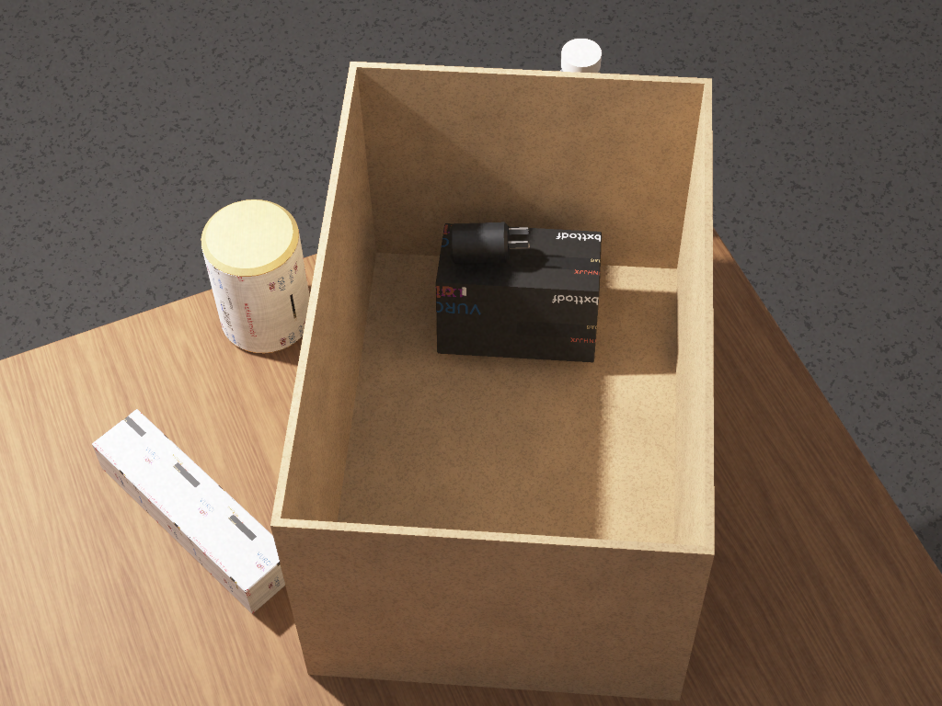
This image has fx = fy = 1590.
At what distance from the camera does the charger at pixel (484,242) appear (m)? Just the number.
1.19
Which of these two is further from the camera: pixel (188,116), the can at pixel (257,275)?
pixel (188,116)
What depth does the camera see pixel (740,664) at (m)? Just the number.
1.12
Let me check the distance from the charger at pixel (484,242) to the can at pixel (257,275). Use m. Just the number.
0.17
Which is closer to the camera if you compare the box at pixel (192,509) and pixel (832,379)?
box at pixel (192,509)
how far away is pixel (882,586) from the box at pixel (192,509)
Use m. Just the number.
0.50
How far does the camera sit from pixel (848,185) (m)? Just the number.
2.27
